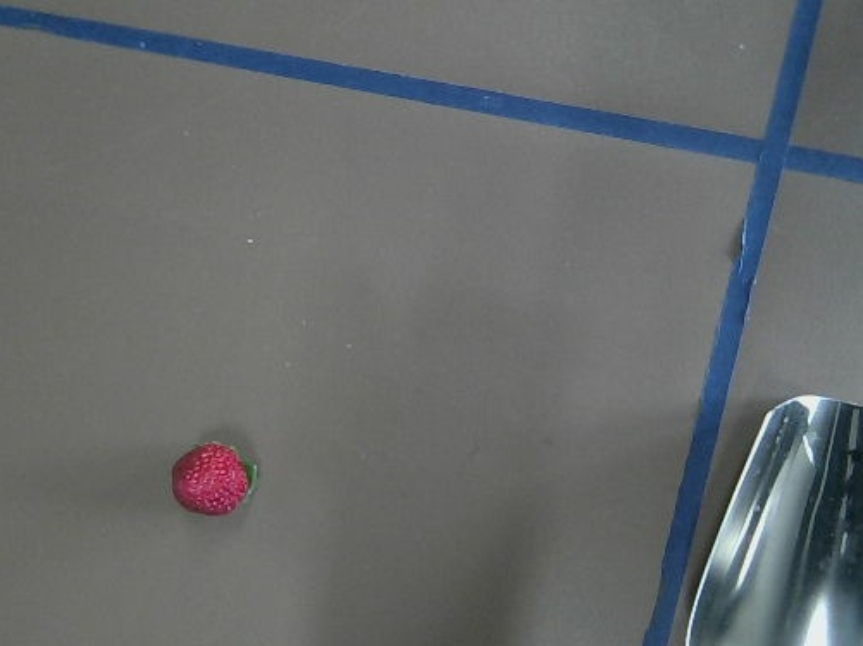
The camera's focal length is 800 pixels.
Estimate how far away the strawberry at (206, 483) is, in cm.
32.4
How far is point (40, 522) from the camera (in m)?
0.375
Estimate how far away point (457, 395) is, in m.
0.348
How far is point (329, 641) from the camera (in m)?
0.354
